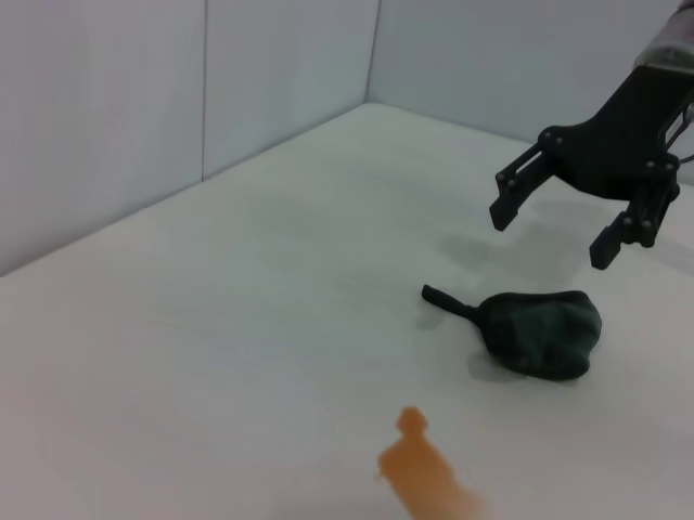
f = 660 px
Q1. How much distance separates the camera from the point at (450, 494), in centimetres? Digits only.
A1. 35.6

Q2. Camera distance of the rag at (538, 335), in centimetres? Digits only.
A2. 44.5

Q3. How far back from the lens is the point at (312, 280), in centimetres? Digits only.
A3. 52.0

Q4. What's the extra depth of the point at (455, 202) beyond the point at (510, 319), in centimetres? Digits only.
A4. 24.0

